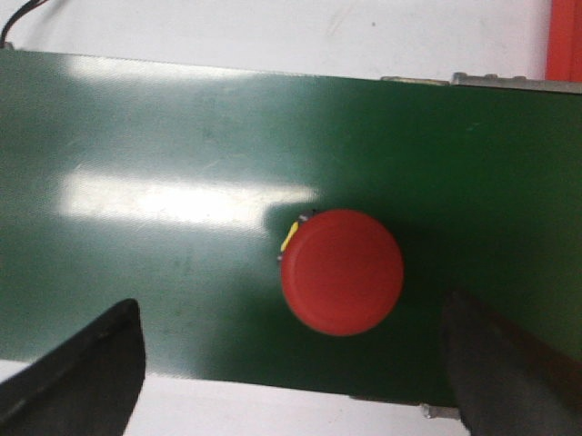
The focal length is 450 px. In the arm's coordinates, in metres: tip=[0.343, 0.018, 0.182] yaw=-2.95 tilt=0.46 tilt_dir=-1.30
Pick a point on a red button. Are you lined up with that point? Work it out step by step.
Red button: at (342, 268)
Going straight down, the gripper lands at: (302, 315)
Gap right in the image ≈ 0.014 m
Gap up in the image ≈ 0.015 m
Image right, in the arm's axes = (cos(yaw), sin(yaw)) = (cos(-2.95), sin(-2.95)) = (-0.982, -0.190)
Image up, in the arm's axes = (-sin(yaw), cos(yaw)) = (0.190, -0.982)
Move = gap right · image right + gap up · image up = 0.014 · (-0.982, -0.190) + 0.015 · (0.190, -0.982) = (-0.011, -0.017) m
New position = tip + move = (0.343, 0.018) + (-0.011, -0.017) = (0.332, 0.001) m
Length of the move = √((-0.011)² + (-0.017)²) = 0.02025 m
Lined up (within 0.02 m)? 0.02025 ≥ 0.02, so no
